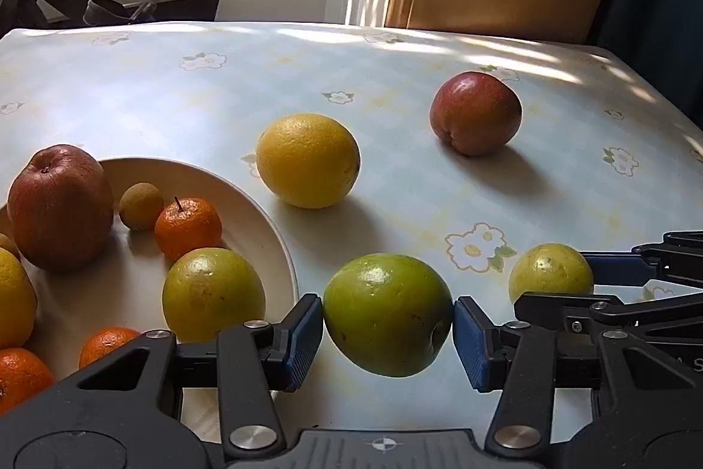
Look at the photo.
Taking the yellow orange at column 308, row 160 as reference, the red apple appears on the right side in the photo.
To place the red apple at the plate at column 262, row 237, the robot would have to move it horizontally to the left in the image.
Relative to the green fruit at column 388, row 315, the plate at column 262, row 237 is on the left in the image.
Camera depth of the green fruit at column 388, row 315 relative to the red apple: closer.
